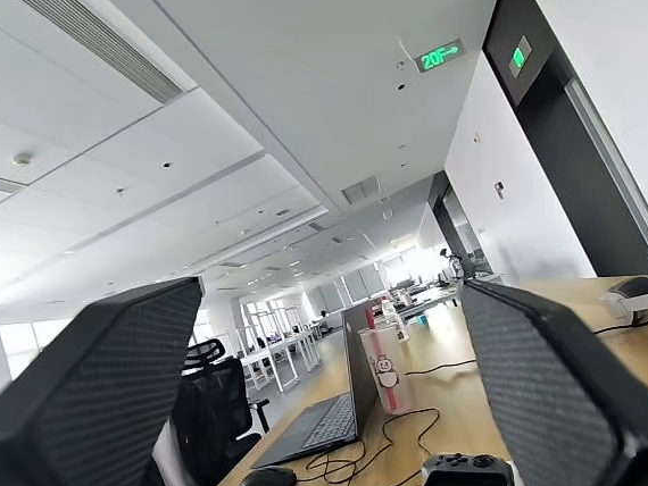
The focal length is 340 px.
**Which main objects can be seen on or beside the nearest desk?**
Laptop, cup, mouse, game controller, cables, office chair

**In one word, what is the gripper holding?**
Nothing

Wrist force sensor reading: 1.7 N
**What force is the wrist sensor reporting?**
The wrist sensor is reporting a force of 1.7 N.

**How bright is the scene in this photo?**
It is brightly lit, with strong daylight coming in through the far windows.

**Can you tell how far the laptop at (339, 416) is from the camera? Reply in plain English.**
0.75m or so.

**Let me know the depth of point (54, 24). Reply in plain English.**
Maybe 1.63m.

